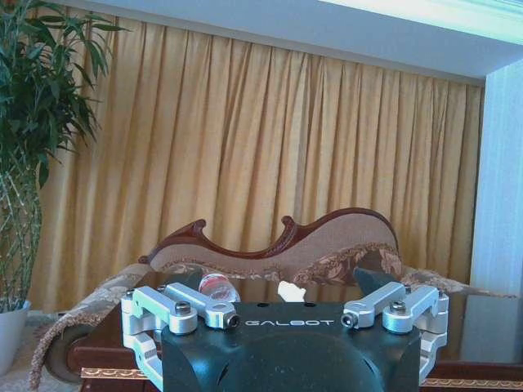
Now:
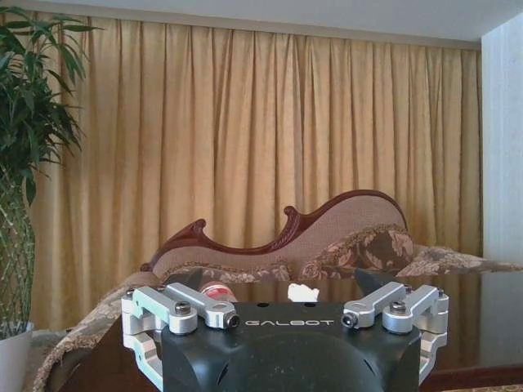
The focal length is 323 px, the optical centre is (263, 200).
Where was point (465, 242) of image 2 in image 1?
[454, 269]
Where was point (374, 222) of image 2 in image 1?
[367, 240]
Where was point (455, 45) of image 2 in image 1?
[461, 80]
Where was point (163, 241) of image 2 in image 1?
[163, 236]
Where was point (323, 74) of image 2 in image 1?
[333, 94]
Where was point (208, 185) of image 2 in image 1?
[212, 188]
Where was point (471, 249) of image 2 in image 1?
[460, 277]
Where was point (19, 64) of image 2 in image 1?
[48, 55]
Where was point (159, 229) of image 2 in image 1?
[160, 225]
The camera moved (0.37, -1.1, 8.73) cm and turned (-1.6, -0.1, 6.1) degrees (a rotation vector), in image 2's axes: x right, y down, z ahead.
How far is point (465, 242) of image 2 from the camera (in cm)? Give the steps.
Same point in image 1: (454, 269)
Lens distortion: small
With the camera's turn undone = (454, 269) rotated by (1.6, 0.1, -6.1) degrees = (460, 239)
Disparity in x = 460 − 465 = -5 px, too small to triangulate
Depth ≈ 290.4 cm
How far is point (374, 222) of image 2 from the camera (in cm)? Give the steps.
Same point in image 1: (367, 240)
Lens distortion: small
With the camera's turn undone = (367, 240) rotated by (1.6, 0.1, -6.1) degrees = (371, 220)
Disparity in x = 371 − 374 = -3 px, too small to triangulate
Depth ≈ 205.5 cm
